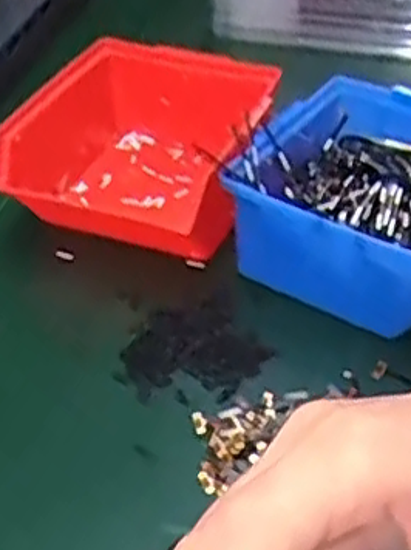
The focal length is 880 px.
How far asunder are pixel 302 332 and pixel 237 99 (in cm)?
16.9

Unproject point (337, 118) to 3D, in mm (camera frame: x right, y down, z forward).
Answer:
(78, -92, 528)

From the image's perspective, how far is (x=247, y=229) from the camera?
457 millimetres

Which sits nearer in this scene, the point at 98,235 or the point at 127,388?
the point at 127,388

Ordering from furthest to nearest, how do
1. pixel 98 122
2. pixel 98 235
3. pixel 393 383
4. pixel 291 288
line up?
1. pixel 98 122
2. pixel 98 235
3. pixel 291 288
4. pixel 393 383

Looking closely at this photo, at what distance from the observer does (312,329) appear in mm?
449

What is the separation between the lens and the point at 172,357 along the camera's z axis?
0.439 metres

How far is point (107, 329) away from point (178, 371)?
0.059 m

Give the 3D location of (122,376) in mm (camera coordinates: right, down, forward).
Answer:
(-41, 50, 439)

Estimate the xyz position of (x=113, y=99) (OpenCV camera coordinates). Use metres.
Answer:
(-0.059, -0.113, 0.584)

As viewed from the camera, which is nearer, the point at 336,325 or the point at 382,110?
the point at 336,325

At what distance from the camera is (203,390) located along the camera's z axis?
0.422 meters

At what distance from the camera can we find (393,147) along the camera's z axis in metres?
0.492

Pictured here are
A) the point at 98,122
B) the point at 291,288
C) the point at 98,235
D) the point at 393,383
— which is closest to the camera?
the point at 393,383

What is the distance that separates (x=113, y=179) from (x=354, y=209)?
175 millimetres

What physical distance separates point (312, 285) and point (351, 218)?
0.039 meters

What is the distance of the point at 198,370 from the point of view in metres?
0.431

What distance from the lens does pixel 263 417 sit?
1.313ft

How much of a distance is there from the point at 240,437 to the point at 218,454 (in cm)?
1.3

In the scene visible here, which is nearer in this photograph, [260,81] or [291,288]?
[291,288]

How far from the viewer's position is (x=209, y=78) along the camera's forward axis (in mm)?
544

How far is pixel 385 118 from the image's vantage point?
1.683 ft

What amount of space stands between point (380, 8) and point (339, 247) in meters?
0.321
